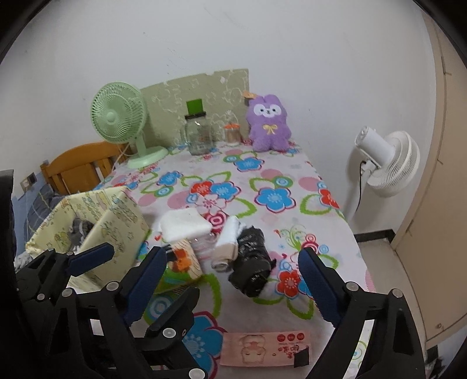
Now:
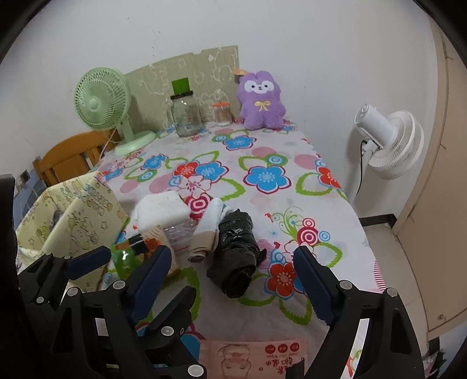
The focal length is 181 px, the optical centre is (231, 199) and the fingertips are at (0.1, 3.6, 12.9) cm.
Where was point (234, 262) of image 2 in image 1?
[252, 268]
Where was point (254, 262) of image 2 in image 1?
[269, 267]
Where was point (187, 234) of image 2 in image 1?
[209, 246]
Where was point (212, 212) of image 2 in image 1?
[231, 228]
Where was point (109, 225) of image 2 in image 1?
[135, 235]
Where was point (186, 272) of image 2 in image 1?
[208, 278]
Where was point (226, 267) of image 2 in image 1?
[245, 272]
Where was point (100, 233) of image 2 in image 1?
[127, 242]
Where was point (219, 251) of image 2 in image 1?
[238, 260]
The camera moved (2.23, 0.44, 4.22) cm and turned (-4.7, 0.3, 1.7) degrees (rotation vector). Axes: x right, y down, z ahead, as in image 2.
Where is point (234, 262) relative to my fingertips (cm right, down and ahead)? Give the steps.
Same point in image 1: (252, 268)
Lens distortion: too large to triangulate
Depth by eye ≈ 14.1 cm
Right of the camera ≈ 0.2 cm
Down from the camera ≈ 5.1 cm
From the fingertips = (right, down, depth) - fingertips = (0.2, 5.1, 14.1) - (0.1, 3.6, 12.9) = (0.1, 1.5, 1.2) cm
Between the fingers? maybe
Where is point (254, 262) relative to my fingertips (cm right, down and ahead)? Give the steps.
Same point in image 1: (269, 267)
Lens distortion: too large to triangulate
Depth by eye ≈ 14.1 cm
Right of the camera ≈ 1.8 cm
Down from the camera ≈ 5.2 cm
From the fingertips = (right, down, depth) - fingertips = (1.8, 5.2, 14.1) - (0.1, 3.6, 12.9) = (1.7, 1.6, 1.2) cm
Between the fingers? maybe
